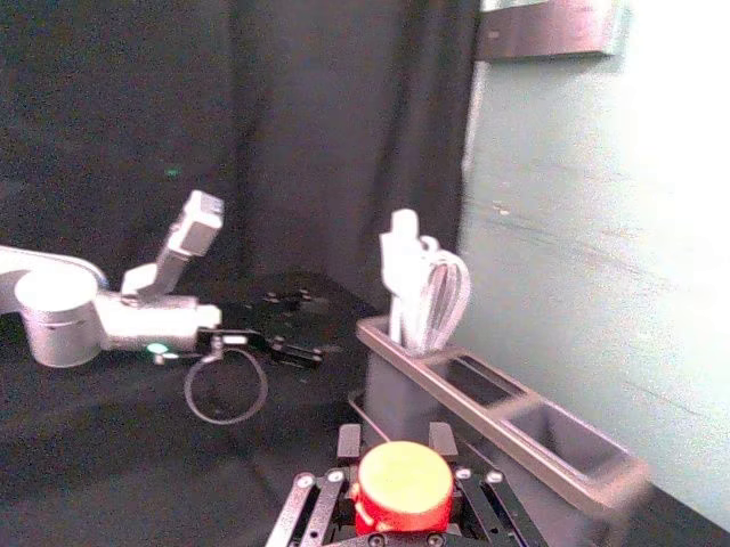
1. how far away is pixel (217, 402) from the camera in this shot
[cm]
approximately 52.5 centimetres
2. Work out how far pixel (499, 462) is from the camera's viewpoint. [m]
approximately 0.293 metres
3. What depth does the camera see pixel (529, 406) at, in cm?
approximately 30.4 centimetres
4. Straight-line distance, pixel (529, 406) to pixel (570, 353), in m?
approximately 0.626 metres
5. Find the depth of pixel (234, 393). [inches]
approximately 21.4 inches
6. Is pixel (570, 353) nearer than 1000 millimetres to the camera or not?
yes
